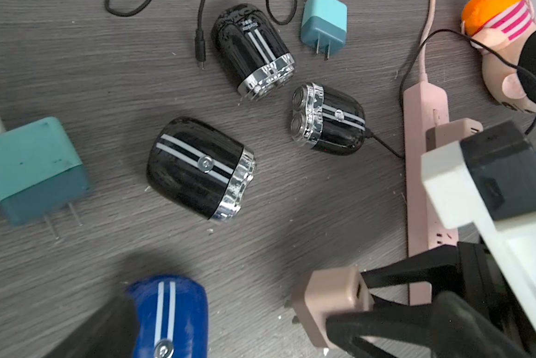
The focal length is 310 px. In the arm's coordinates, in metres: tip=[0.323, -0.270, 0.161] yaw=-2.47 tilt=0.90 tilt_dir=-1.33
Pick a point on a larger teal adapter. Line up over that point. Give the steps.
Larger teal adapter: pixel (30, 161)
Going straight down, the gripper lands at: (193, 280)
Error right in the image ≈ -0.093 m
Error up in the image ≈ 0.060 m
Image right, in the arm's axes = (cos(yaw), sin(yaw)) = (cos(-2.47), sin(-2.47)) = (-0.783, -0.622)
Image up, in the arm's axes = (-sin(yaw), cos(yaw)) = (0.622, -0.783)
Move = error right * image right + error up * image up = -0.093 * (-0.783, -0.622) + 0.060 * (0.622, -0.783) = (0.110, 0.011) m
New position = tip + move = (0.323, -0.270) + (0.110, 0.011) = (0.433, -0.259) m
Distance to move = sqrt(0.110^2 + 0.011^2) = 0.111 m
Already lined up (within 0.02 m)? 0.111 >= 0.02, so no
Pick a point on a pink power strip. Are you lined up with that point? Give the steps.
Pink power strip: pixel (425, 101)
Going straight down, the gripper lands at: (193, 280)
Error right in the image ≈ 0.233 m
Error up in the image ≈ 0.156 m
Image right, in the arm's axes = (cos(yaw), sin(yaw)) = (cos(-2.47), sin(-2.47)) = (-0.783, -0.622)
Image up, in the arm's axes = (-sin(yaw), cos(yaw)) = (0.622, -0.783)
Move = error right * image right + error up * image up = 0.233 * (-0.783, -0.622) + 0.156 * (0.622, -0.783) = (-0.085, -0.267) m
New position = tip + move = (0.323, -0.270) + (-0.085, -0.267) = (0.238, -0.537) m
Distance to move = sqrt((-0.085)^2 + (-0.267)^2) = 0.280 m
Lined up (within 0.02 m)? 0.280 >= 0.02, so no
